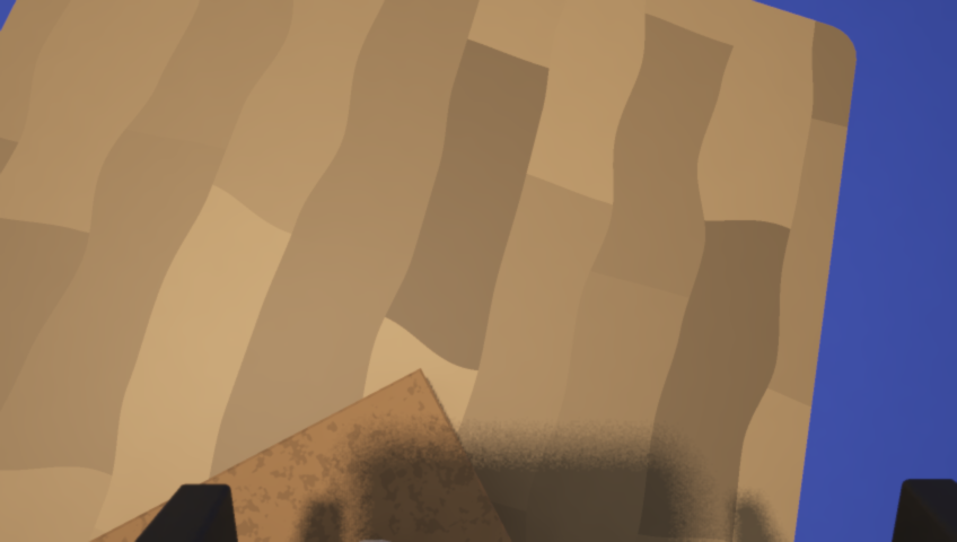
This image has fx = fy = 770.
Only counting the approach direction, the point at (879, 110) is forward of the fingertip plane by 20.7 centimetres.
Compared with the jaws, the point at (393, 233) is off to the left.
The up/down move of the end effector in its own frame that lines it up with the point at (879, 110) is 3.8 centimetres up.
Ignoring sideways offset, the point at (393, 233) is ahead of the fingertips along the gripper's axis by 15.1 centimetres.
